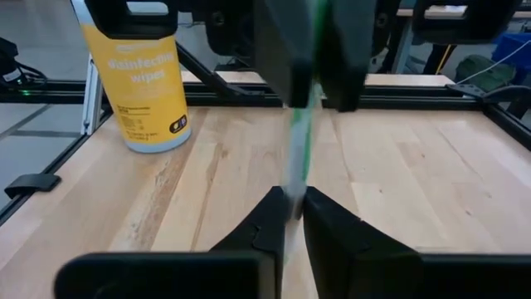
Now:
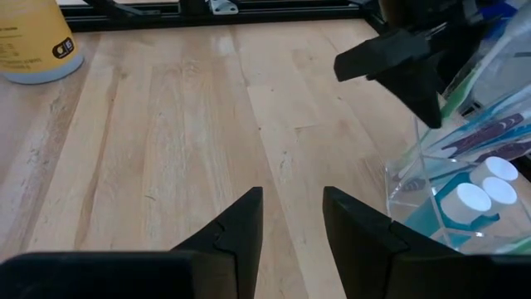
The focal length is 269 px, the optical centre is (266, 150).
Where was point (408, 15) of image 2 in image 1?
out of view
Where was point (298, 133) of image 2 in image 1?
hidden
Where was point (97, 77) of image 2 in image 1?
[200, 152]
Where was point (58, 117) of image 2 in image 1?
[161, 191]
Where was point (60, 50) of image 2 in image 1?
[175, 126]
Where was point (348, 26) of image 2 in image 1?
[464, 120]
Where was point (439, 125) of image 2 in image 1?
out of view
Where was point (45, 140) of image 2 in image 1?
[145, 216]
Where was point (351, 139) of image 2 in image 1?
hidden
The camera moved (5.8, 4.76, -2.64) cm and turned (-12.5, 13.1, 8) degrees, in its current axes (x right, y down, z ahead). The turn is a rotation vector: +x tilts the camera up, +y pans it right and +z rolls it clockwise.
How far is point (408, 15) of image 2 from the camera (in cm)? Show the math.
In image 1: out of view, so can't triangulate
Depth: about 21.6 cm
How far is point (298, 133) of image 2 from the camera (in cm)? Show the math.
In image 1: hidden, so can't triangulate
Depth: about 35.1 cm
